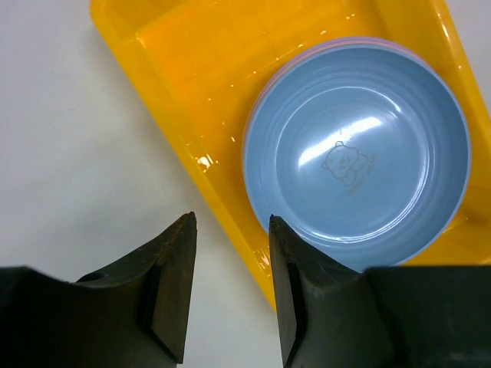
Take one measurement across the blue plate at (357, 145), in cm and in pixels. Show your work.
Physical size ≈ 19.4 cm
Edge pixels: (258, 106), (462, 198)
Size in the image = √((462 − 258)² + (198 − 106)²) = 224 px
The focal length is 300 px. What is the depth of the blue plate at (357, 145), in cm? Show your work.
Depth = focal length × physical size ÷ size in the image = 300 × 19.4 ÷ 224 = 26.0 cm
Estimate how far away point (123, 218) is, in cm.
31.6
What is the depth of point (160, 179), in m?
0.310
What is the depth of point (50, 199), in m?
0.308
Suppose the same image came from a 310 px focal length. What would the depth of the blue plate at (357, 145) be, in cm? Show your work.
Depth = focal length × physical size ÷ size in the image = 310 × 19.4 ÷ 224 = 26.8 cm
